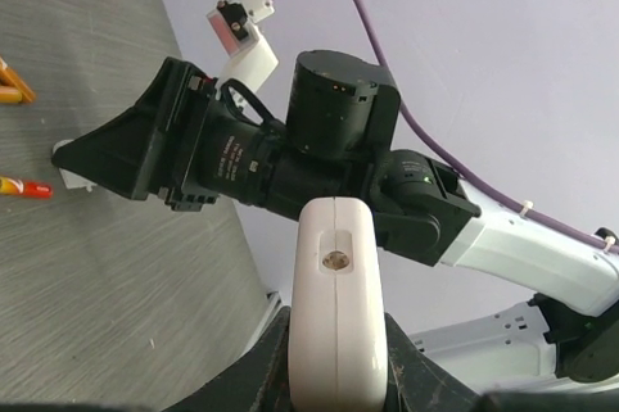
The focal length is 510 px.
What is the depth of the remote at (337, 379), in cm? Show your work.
Physical span ≈ 1.6 cm
Endpoints: (288, 379), (387, 379)
Span in pixels = 387 − 288 = 99 px
Distance from the camera = focal length × physical span / span in pixels = 510 × 1.6 / 99 = 8.2 cm
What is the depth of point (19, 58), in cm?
36.0
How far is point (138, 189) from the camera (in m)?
0.34
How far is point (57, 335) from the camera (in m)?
0.32
